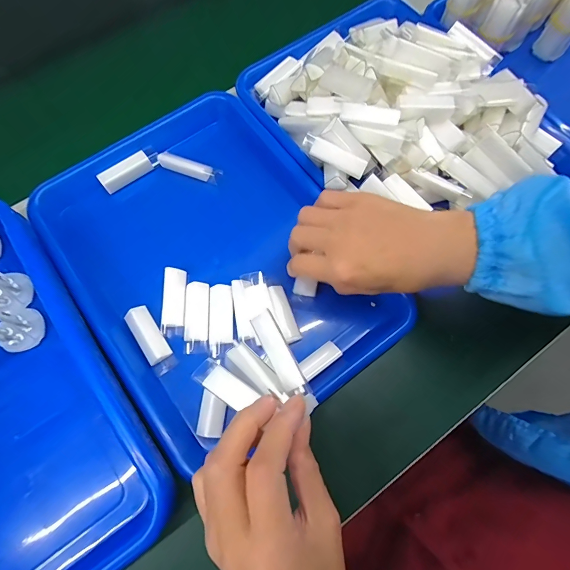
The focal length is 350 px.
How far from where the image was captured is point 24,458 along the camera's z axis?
0.284 meters

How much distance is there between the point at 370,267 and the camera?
0.267 m

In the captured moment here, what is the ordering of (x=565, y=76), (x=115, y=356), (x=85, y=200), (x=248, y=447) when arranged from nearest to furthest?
(x=248, y=447) < (x=115, y=356) < (x=85, y=200) < (x=565, y=76)

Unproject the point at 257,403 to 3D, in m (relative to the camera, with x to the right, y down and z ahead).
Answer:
(-0.017, 0.073, 0.217)

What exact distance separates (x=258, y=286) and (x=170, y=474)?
168 millimetres

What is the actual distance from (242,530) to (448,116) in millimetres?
379

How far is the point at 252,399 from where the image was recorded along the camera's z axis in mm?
233

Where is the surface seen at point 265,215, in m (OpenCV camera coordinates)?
(-0.021, -0.075, 0.383)

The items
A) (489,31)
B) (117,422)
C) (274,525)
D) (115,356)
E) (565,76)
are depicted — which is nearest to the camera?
(274,525)

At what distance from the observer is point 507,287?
248 millimetres

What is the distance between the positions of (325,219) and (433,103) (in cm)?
17.2

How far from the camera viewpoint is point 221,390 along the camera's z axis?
23.3 centimetres

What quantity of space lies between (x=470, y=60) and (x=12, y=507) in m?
0.572

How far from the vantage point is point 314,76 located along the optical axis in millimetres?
370

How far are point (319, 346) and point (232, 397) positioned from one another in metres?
0.119

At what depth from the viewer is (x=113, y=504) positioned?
269 millimetres

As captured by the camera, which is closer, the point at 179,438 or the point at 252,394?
the point at 252,394

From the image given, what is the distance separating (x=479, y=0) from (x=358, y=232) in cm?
35.1

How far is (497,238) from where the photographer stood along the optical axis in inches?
9.35

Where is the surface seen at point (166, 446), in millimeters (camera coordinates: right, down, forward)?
(-96, 130, 286)

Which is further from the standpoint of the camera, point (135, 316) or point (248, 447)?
point (135, 316)

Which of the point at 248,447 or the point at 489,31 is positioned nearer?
the point at 248,447

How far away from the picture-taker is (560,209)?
0.237m
